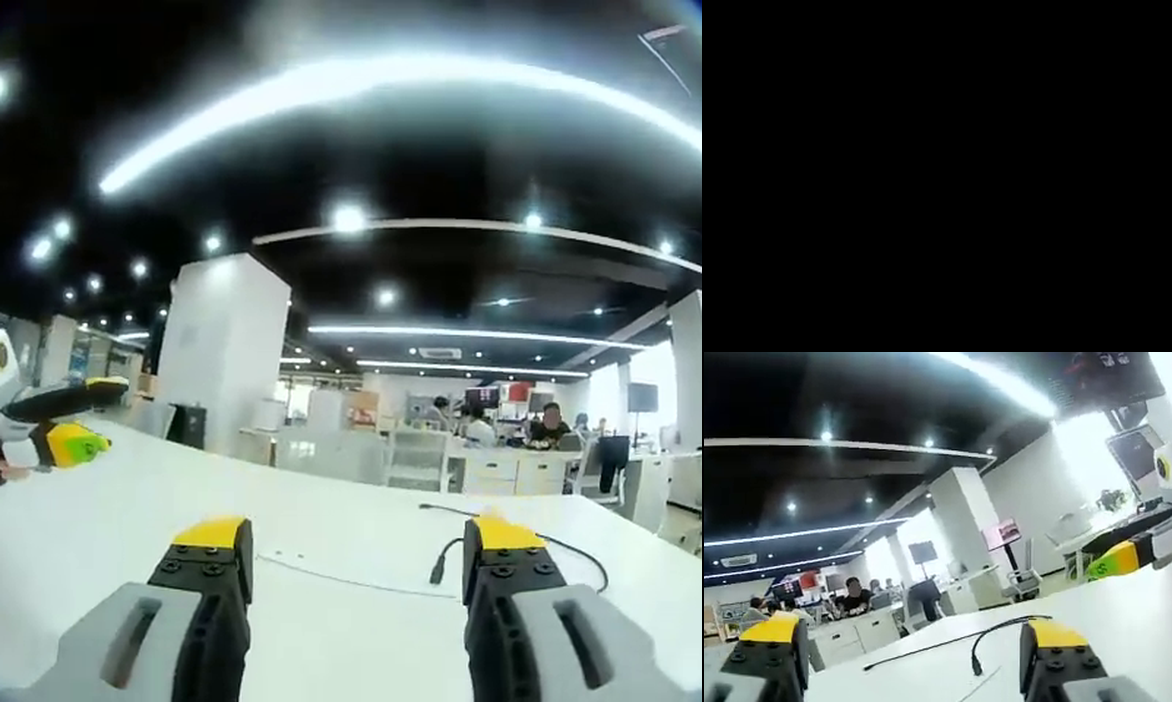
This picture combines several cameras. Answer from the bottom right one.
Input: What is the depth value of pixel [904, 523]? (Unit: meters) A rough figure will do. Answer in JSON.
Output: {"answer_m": 6.4}
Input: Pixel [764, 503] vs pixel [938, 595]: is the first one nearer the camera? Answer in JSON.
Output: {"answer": false}
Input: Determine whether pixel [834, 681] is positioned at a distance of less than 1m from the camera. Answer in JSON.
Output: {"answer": true}
